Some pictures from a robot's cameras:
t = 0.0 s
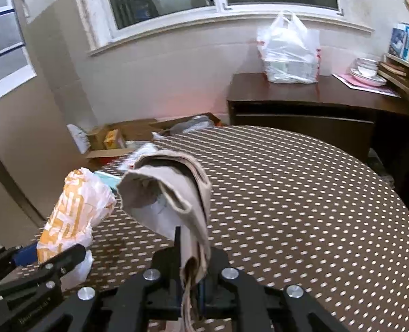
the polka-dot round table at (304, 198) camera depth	24.5 centimetres
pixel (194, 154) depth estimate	35.1 centimetres
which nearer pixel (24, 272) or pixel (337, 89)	pixel (24, 272)
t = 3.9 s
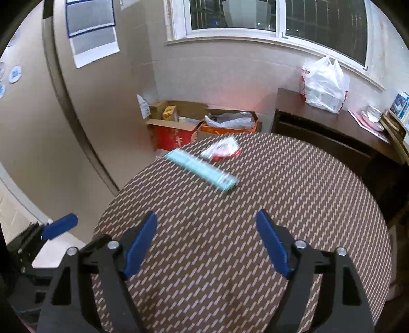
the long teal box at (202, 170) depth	26.8 centimetres
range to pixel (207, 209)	22.5 centimetres
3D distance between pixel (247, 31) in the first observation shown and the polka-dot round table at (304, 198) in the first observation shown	95.4 centimetres
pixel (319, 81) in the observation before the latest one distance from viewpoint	80.4 centimetres
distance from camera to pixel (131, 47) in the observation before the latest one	101.6 centimetres
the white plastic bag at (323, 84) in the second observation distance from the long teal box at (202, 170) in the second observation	80.1 centimetres
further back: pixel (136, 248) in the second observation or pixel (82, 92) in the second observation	pixel (82, 92) in the second observation
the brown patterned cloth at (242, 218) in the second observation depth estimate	21.2 centimetres
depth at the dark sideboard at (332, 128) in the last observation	50.8 centimetres
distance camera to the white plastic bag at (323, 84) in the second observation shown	54.1 centimetres
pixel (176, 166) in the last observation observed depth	28.7 centimetres
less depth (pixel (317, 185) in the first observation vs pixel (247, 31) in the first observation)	pixel (317, 185) in the first observation
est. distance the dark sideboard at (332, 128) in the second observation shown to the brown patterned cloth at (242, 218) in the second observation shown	64.2 centimetres
